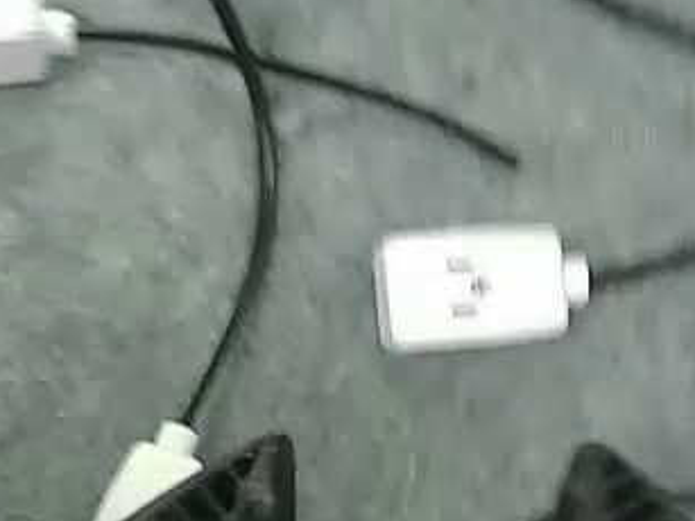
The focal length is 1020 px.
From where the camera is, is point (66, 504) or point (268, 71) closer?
point (66, 504)

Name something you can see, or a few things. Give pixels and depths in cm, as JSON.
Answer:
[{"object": "white socket", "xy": [478, 286], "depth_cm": 26.9}]

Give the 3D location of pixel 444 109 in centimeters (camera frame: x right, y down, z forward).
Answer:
(2.8, -4.4, 29.9)

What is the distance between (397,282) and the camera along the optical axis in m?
0.267

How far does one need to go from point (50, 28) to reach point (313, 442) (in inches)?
4.98

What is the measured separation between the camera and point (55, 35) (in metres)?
0.264

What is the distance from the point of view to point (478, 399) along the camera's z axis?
0.284 metres

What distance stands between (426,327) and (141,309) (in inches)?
3.02

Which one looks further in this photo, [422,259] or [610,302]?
[610,302]

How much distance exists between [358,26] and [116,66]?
70mm

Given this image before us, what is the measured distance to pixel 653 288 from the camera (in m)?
0.298

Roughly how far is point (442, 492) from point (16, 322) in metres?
0.123

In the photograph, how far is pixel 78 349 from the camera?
27.1 cm

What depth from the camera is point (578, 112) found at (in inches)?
12.02

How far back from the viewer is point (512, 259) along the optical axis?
272mm

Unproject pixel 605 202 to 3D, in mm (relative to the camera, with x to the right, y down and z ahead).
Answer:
(76, -17, 301)

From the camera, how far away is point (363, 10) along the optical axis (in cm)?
30.2
